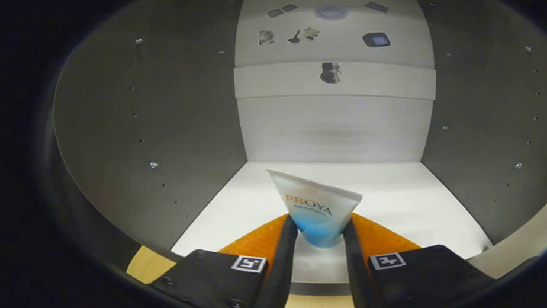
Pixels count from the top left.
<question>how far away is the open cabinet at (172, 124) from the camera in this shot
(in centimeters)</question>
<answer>21.5</answer>
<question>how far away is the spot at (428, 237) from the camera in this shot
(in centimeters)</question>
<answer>13.4</answer>
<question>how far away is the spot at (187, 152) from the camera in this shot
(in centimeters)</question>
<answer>24.1</answer>
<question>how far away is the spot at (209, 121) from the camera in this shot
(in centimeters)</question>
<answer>29.0</answer>
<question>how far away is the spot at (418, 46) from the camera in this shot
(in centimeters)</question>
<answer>22.2</answer>
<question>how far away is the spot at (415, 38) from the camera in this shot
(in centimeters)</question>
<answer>21.7</answer>
